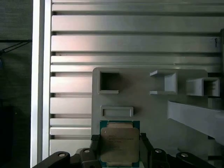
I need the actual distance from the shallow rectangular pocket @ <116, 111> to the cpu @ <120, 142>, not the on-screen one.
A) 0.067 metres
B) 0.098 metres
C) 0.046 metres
B
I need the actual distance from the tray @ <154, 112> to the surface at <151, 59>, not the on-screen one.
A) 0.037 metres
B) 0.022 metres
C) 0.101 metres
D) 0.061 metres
C
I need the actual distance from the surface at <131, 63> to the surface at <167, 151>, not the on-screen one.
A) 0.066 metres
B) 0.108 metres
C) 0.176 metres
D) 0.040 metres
C
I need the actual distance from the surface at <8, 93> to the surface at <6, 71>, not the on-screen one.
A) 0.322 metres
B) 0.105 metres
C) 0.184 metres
C
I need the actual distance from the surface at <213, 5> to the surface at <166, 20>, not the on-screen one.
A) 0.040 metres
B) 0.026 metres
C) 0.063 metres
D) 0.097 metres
D
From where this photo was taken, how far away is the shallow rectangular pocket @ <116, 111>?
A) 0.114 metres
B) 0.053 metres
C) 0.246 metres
C
